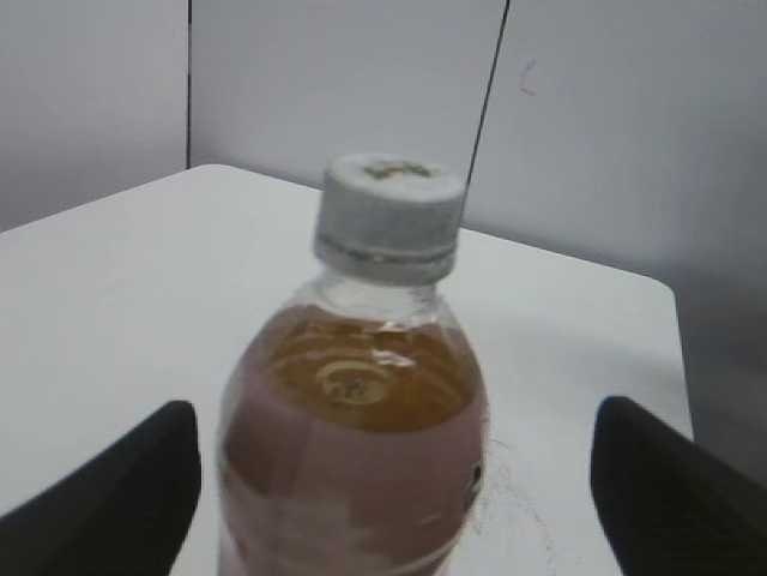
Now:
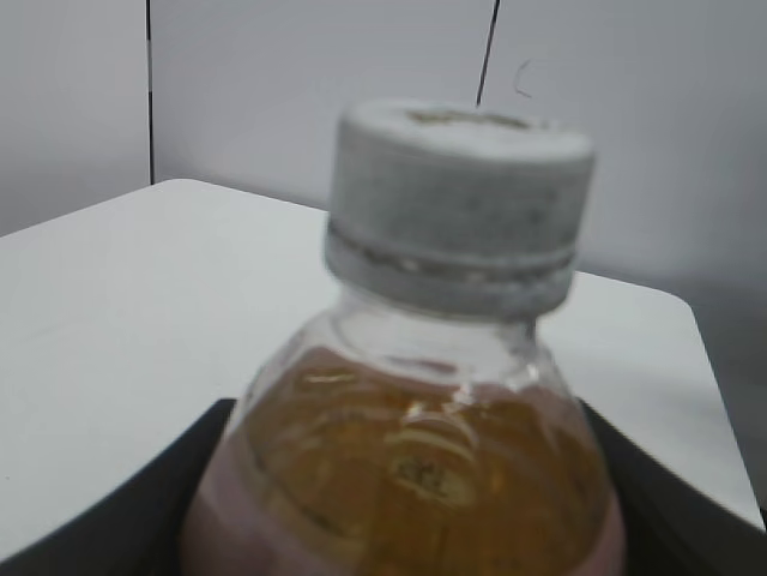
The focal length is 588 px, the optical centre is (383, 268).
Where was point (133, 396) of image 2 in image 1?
[177, 349]
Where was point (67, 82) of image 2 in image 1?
[115, 73]
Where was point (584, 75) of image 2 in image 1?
[583, 75]
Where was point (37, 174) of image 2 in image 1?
[88, 156]
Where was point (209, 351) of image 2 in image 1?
[238, 315]
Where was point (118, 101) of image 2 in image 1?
[159, 90]
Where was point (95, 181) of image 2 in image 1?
[137, 163]
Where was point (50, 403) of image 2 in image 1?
[111, 352]
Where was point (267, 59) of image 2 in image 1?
[294, 54]
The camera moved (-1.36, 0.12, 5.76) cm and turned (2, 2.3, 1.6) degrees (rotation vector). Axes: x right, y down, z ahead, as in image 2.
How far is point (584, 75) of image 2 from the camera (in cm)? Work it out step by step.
In image 1: (583, 75)
Lens distortion: small
Without the rotation = (583, 75) rotated by (-2, -2.3, -1.6) degrees = (550, 95)
Parallax in x = 550 - 584 = -34 px
Pixels from centre = 550 - 383 = 167 px
Depth = (focal length · move right - pixels from centre · move ahead) / parallax = (588 · (-1.36) - 167 · 5.76) / (-34) = (-799.68 - 961.92) / (-34) = -1761.6 / (-34) = 51.8 cm
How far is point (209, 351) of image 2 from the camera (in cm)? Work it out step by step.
In image 1: (238, 315)
Lens distortion: small
Without the rotation = (238, 315) rotated by (-2, -2.3, -1.6) degrees = (214, 341)
Parallax in y = 341 - 351 = -10 px
Pixels from centre = 341 - 268 = 73 px
Depth = (focal length · move down - pixels from centre · move ahead) / parallax = (588 · 0.12 - 73 · 5.76) / (-10) = (70.56 - 420.48) / (-10) = -349.92 / (-10) = 35.0 cm
